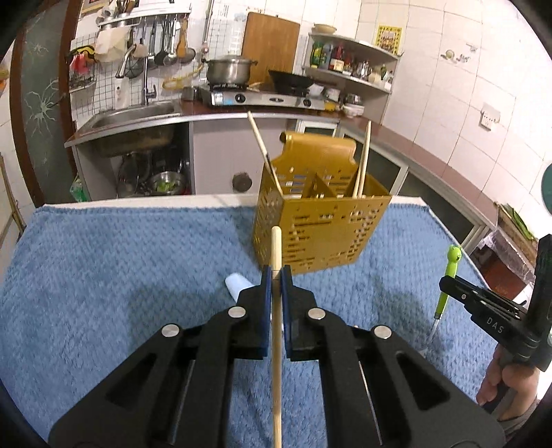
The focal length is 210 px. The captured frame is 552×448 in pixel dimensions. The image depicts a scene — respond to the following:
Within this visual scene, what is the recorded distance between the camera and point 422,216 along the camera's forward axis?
47.6cm

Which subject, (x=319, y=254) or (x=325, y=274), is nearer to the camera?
(x=319, y=254)

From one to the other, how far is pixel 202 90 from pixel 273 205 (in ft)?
3.67

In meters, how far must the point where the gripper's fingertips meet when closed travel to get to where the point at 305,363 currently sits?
0.14

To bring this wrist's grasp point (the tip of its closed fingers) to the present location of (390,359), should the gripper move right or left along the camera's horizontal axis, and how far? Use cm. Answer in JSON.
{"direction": "right", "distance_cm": 3.5}

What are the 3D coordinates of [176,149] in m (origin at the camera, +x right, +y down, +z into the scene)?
(-0.678, -0.477, 1.284)

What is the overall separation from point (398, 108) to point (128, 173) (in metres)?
2.05

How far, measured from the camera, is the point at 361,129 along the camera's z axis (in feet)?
3.64

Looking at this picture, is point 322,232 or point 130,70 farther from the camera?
point 130,70

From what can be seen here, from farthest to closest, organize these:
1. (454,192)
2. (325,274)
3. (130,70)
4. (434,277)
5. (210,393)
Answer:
(130,70)
(454,192)
(434,277)
(325,274)
(210,393)

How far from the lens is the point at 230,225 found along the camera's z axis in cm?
33.5

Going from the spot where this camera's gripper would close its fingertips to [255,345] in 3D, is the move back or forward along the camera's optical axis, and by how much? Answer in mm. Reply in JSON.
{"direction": "back", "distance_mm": 71}

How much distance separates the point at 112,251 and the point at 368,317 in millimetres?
378

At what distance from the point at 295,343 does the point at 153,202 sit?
37.1 cm

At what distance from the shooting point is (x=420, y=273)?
0.32 metres

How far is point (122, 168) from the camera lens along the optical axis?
1.18m

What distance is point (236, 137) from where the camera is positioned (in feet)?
3.40

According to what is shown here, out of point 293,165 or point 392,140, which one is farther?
point 392,140

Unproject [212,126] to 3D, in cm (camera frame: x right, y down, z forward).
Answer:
(-30.2, -44.8, 92.4)

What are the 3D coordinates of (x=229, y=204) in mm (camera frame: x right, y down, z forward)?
(-83, -27, 376)

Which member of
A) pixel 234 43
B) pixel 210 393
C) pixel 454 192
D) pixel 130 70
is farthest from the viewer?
pixel 234 43

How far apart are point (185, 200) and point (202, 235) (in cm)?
10.4

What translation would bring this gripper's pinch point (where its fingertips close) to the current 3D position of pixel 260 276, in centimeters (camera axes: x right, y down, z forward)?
(-2.0, 4.0, 14.2)

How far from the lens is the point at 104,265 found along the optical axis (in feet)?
0.74

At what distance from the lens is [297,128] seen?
1120 mm

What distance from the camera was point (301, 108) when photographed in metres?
1.15

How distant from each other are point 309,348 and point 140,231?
0.32 metres
